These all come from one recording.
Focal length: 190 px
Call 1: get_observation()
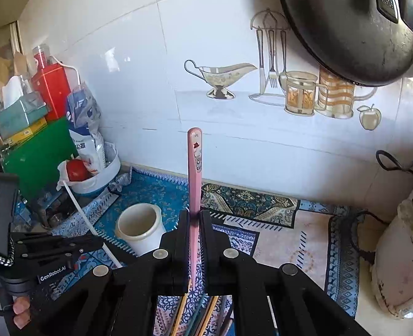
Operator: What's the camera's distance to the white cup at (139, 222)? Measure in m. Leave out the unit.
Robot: 0.360
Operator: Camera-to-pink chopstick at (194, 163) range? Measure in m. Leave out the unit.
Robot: 0.098
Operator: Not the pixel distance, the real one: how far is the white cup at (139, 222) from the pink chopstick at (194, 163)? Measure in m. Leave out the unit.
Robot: 0.314
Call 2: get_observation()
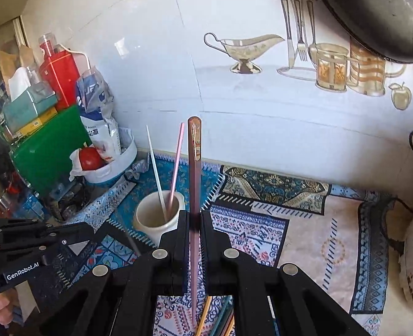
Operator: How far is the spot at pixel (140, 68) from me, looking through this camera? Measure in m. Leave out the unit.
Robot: 0.373
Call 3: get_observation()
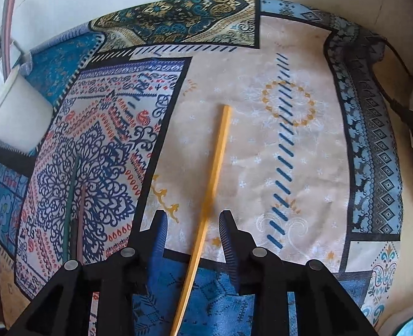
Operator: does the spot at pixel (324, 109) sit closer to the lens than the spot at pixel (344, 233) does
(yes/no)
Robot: No.
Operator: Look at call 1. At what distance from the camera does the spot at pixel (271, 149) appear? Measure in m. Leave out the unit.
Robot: 0.359
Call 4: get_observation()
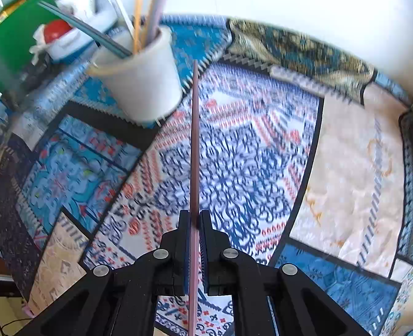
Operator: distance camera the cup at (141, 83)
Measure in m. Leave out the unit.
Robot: 0.167
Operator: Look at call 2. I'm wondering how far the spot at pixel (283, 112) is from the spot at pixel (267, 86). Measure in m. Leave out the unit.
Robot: 0.052
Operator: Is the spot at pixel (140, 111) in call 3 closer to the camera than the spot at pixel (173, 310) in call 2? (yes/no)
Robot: Yes.
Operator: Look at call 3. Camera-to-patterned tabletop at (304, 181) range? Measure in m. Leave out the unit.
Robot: 0.135
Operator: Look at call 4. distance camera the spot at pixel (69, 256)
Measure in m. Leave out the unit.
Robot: 0.163
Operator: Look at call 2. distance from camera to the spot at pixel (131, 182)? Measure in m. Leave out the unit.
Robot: 0.523
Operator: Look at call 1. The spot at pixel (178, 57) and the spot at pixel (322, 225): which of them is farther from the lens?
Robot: spot at pixel (322, 225)
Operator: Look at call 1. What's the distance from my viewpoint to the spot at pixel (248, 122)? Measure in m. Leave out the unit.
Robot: 0.346
